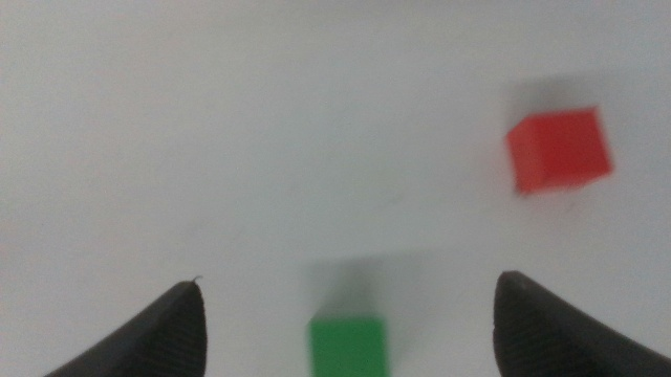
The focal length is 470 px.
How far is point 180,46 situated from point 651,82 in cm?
39.1

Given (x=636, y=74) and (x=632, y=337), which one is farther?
(x=636, y=74)

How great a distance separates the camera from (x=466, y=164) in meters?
0.374

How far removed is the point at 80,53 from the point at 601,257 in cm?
44.7

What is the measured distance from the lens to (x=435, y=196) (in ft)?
1.212

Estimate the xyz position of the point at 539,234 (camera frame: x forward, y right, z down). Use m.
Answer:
(0.363, 0.155, 0.035)

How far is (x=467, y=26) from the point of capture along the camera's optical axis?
0.409m

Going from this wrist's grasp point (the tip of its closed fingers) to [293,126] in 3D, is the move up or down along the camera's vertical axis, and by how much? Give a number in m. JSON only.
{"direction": "up", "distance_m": 0.082}

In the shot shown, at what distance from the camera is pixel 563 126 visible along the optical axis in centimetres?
32.2

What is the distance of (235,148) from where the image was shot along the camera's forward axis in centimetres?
38.0

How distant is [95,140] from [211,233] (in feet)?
0.401

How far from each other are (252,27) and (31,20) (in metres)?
0.190

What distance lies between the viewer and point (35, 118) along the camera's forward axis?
0.389 metres

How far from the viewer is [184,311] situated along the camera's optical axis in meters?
0.102

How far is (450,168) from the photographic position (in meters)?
0.374

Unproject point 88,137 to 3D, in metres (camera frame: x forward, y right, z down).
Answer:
(0.385, -0.198, -0.041)

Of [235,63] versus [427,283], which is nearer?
[427,283]

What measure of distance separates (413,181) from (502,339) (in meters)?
0.262

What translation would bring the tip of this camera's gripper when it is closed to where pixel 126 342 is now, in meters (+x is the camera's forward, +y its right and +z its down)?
(-0.034, -0.042, -0.003)

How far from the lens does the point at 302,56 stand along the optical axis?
0.397 metres

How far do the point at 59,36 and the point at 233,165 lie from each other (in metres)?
0.191

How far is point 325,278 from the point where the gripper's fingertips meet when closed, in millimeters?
243

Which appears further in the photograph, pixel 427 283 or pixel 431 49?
pixel 431 49

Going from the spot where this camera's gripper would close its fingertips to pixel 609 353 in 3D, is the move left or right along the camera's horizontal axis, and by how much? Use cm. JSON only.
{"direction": "right", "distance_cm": 4.1}

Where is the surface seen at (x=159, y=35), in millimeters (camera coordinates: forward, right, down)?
(403, -148, -130)
